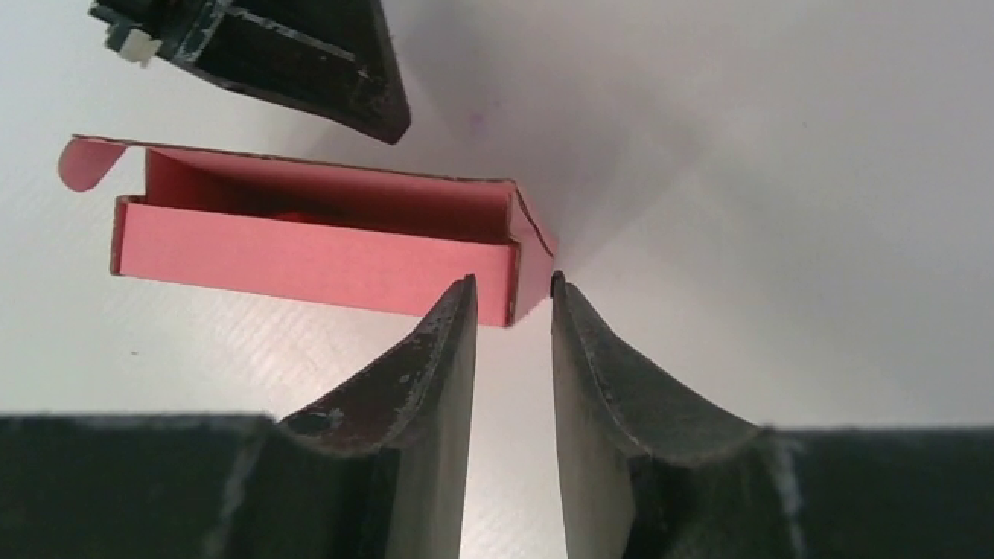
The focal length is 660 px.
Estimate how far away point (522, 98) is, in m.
0.27
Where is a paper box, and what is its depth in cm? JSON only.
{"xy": [346, 235], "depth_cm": 17.8}
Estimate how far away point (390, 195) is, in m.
0.19
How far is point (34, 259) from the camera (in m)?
0.29
